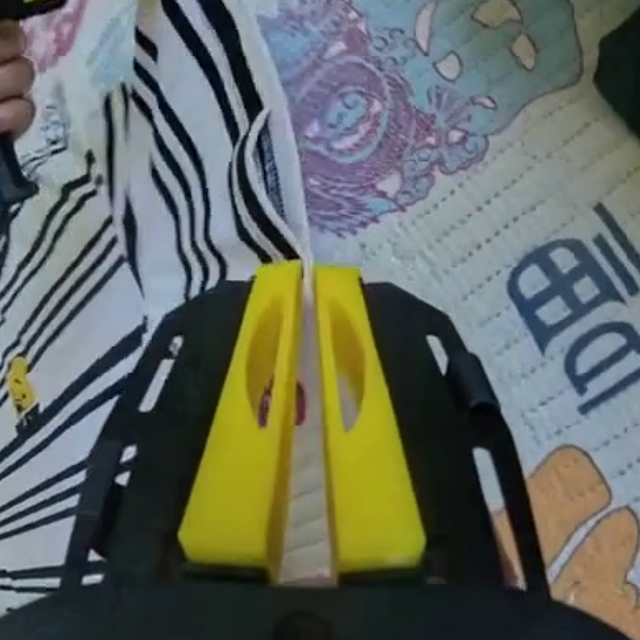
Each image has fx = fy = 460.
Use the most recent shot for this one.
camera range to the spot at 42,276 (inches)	13.8
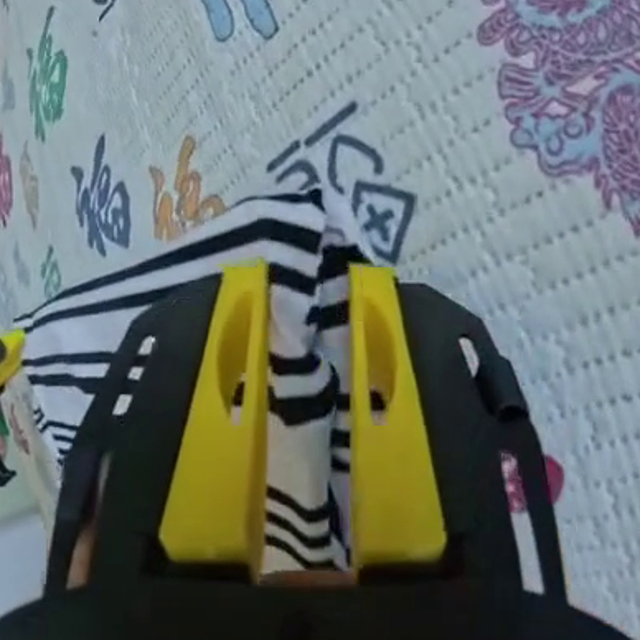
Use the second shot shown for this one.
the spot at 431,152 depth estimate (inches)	5.1
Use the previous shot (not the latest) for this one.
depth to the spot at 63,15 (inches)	14.0
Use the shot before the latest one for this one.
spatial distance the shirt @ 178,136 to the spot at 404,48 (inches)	5.5
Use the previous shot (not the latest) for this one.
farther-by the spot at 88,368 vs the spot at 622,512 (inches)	6.7
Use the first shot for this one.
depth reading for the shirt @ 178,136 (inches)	9.8
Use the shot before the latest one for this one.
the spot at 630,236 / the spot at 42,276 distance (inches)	15.9
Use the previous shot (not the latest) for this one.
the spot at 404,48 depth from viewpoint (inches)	7.2
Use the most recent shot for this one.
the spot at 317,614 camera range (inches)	2.0
